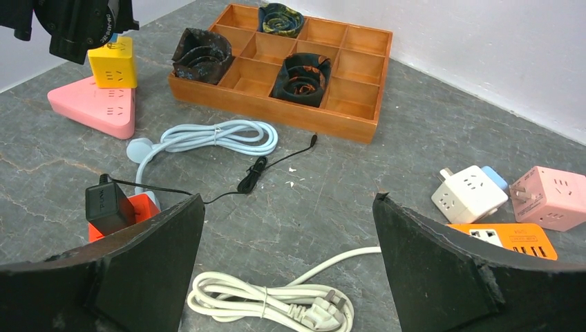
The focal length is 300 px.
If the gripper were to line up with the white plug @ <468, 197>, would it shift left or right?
Right!
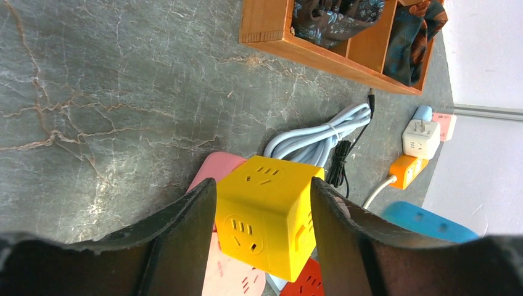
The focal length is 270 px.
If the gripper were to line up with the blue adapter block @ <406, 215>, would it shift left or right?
Right!
